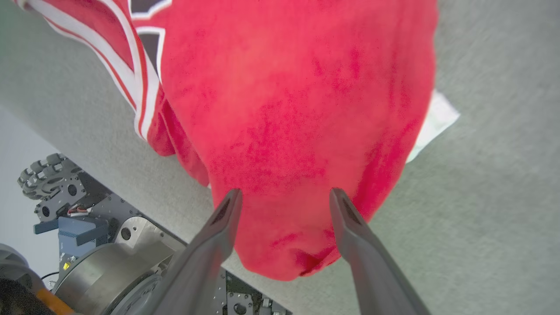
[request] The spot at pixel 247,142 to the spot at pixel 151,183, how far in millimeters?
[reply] about 102 mm
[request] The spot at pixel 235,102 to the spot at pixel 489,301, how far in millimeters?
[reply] about 217 mm
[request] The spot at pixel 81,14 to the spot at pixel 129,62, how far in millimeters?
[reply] about 56 mm
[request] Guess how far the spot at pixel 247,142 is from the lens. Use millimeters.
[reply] about 135 mm
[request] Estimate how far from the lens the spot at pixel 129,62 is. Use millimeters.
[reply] about 153 mm
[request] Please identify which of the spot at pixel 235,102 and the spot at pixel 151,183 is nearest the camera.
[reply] the spot at pixel 235,102
